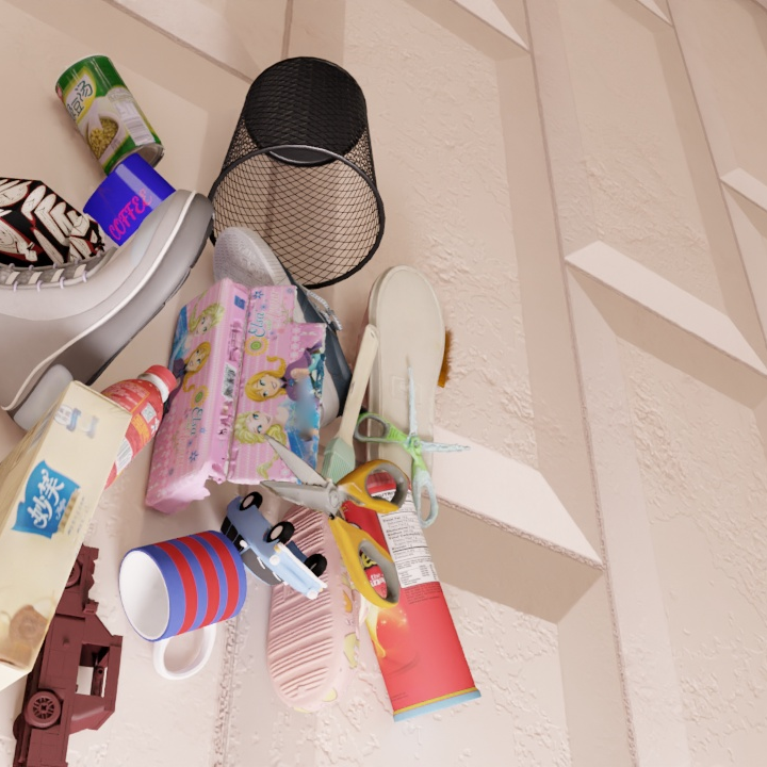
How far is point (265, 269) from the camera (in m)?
0.959
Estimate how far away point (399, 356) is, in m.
1.042
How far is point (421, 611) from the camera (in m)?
0.864
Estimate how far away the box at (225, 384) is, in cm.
87.8
